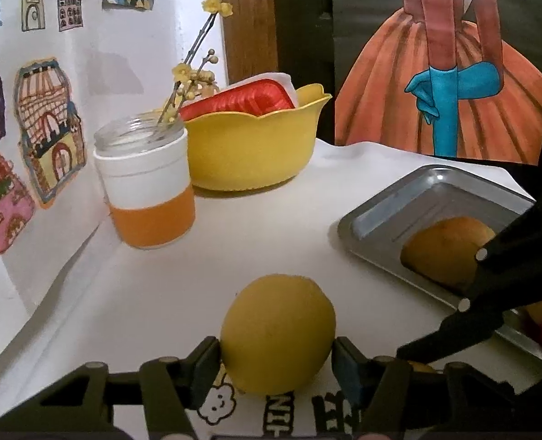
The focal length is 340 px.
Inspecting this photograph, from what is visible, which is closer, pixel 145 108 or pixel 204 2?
pixel 204 2

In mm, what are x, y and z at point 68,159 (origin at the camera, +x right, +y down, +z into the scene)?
(-154, -51, 221)

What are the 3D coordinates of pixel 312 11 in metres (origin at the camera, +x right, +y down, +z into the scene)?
(0.082, -0.434, 0.593)

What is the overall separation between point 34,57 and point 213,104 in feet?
0.689

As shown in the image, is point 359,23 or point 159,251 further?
point 359,23

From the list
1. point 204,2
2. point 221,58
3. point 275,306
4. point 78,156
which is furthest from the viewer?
point 221,58

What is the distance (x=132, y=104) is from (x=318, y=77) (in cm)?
45.2

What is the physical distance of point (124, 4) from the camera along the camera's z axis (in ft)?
0.935

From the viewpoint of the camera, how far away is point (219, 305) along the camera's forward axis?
220 millimetres

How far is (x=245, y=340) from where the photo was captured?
0.140 metres

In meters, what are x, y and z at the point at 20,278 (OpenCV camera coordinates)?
(-0.153, 0.029, 0.160)

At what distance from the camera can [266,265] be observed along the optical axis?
25.7 centimetres

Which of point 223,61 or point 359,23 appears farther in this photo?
point 359,23

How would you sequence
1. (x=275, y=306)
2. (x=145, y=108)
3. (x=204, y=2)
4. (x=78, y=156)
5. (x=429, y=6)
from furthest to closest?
(x=429, y=6), (x=145, y=108), (x=204, y=2), (x=78, y=156), (x=275, y=306)

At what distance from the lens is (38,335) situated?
0.181 meters

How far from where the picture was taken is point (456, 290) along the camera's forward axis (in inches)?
7.85

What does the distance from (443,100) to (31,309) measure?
0.802 m

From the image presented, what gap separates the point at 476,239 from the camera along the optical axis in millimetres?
188

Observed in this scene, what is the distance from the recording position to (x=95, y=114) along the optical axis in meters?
0.260

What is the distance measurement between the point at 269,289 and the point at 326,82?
0.625 metres

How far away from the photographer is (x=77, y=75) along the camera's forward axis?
22.9 centimetres

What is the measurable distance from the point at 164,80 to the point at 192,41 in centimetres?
9.9

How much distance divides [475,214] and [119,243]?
0.347 meters
